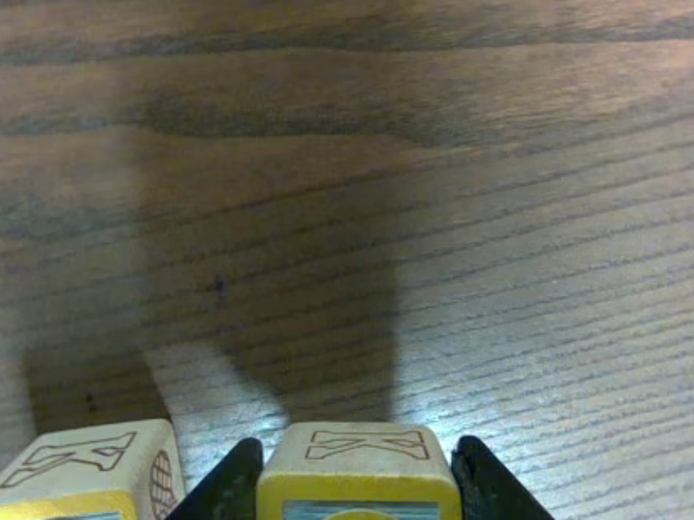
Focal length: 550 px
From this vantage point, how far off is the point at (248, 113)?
11.5cm.
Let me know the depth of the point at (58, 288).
11.6cm.
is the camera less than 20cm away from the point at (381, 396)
Yes.
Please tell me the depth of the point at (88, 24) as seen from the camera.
11.1cm.
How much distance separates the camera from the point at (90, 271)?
11.6cm.
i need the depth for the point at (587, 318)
12.7cm.
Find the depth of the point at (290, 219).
11.8cm.
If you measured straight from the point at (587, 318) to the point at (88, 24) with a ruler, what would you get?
12.5cm.
